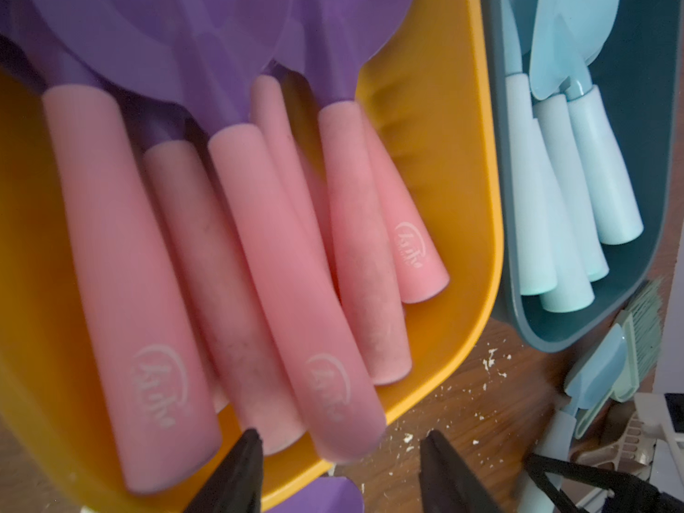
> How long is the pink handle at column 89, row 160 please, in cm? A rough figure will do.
10
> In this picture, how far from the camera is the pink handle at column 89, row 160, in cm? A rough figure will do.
9
